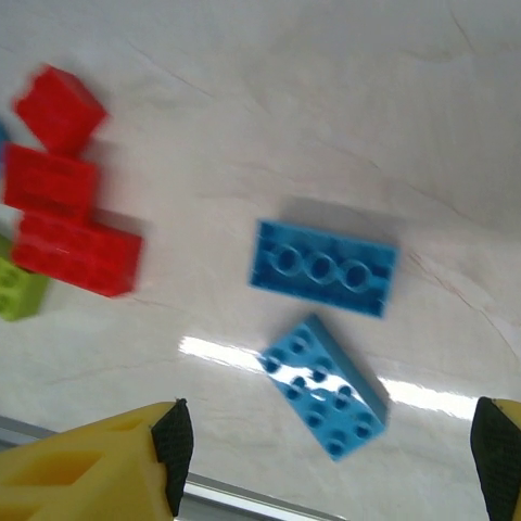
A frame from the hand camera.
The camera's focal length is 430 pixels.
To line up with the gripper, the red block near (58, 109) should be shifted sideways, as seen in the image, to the right.
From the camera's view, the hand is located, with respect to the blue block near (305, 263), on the right.
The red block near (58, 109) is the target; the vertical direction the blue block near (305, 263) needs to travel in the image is up.
